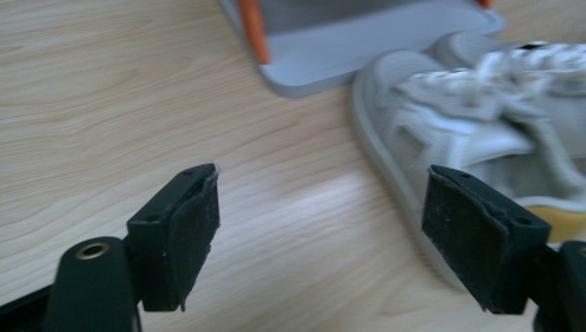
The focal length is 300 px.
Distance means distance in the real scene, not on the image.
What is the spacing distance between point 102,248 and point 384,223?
5.84 inches

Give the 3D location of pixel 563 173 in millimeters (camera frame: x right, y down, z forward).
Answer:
(123, 3, 136)

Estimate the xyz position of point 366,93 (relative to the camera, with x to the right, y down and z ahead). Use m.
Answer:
(0.047, -0.047, 0.193)

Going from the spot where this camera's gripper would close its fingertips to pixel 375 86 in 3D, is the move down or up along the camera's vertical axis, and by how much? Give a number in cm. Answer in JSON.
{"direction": "up", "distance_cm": 5.8}

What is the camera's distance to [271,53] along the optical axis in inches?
9.43

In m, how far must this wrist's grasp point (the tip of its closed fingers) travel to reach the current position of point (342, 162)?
0.09

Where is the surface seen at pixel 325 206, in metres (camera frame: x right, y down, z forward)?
(0.019, 0.024, 0.180)

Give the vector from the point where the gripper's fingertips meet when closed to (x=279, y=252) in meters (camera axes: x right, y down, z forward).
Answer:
(-0.017, 0.040, 0.051)

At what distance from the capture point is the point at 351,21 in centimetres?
27.2

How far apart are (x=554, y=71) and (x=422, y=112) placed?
0.284 ft

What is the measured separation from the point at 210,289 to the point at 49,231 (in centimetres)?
9.4

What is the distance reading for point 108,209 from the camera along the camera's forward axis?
0.17 meters

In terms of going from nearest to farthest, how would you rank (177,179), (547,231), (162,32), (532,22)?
(547,231)
(177,179)
(162,32)
(532,22)

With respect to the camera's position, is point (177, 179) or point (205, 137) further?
point (205, 137)

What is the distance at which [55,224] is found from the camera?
16.3cm

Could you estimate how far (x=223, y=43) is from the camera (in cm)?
25.4

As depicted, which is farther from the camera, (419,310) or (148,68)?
(148,68)

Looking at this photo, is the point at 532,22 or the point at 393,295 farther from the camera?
the point at 532,22

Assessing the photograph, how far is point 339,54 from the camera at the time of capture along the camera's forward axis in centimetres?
24.6

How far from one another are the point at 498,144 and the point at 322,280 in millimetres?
109

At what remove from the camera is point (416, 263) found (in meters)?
0.17

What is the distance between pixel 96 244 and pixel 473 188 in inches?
3.71

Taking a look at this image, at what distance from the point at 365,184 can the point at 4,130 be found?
0.767 ft

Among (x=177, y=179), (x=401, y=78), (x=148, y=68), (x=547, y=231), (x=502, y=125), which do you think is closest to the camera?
(x=547, y=231)

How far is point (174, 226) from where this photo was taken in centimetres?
7.0

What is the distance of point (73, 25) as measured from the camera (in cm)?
25.2

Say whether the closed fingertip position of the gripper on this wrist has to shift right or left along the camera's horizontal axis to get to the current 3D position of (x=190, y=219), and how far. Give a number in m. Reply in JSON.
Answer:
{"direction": "left", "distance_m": 0.036}
